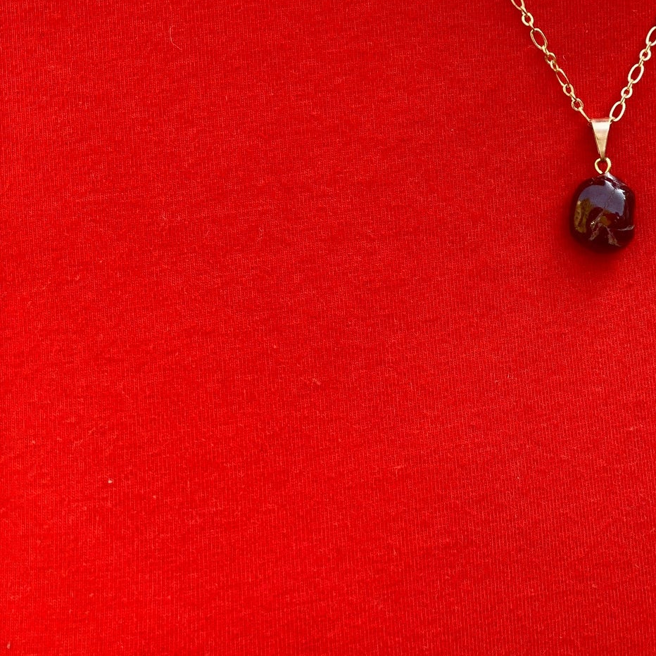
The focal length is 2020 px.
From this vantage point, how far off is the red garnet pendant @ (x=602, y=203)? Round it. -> Its depth is about 40cm.
